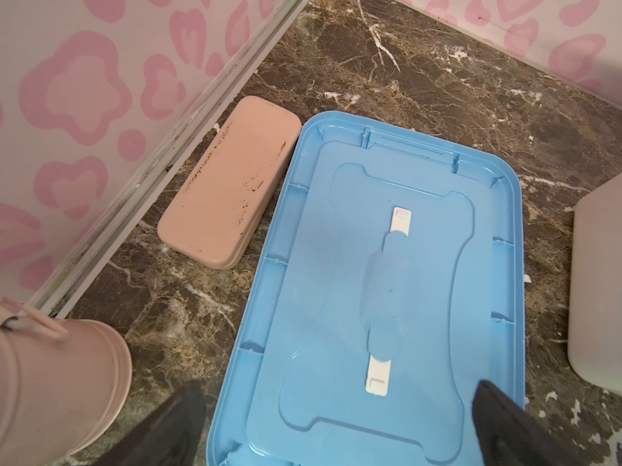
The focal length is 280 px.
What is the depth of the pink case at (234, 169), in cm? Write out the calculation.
Actual size ≈ 16.2 cm
Edges: (191, 257), (269, 102)
Size in the image = sqrt((269 - 191)^2 + (257 - 102)^2) = 174 px
Distance from the camera = focal length * actual size / size in the image = 280 * 16.2 / 174 = 26.1 cm
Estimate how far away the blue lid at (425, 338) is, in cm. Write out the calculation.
Actual size ≈ 25.1 cm
Edges: (251, 290), (524, 366)
Size in the image = sqrt((524 - 251)^2 + (366 - 290)^2) = 283 px
Distance from the camera = focal length * actual size / size in the image = 280 * 25.1 / 283 = 24.8 cm
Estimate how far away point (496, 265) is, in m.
0.285
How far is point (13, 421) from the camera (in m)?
0.132
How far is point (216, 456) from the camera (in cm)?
20.8
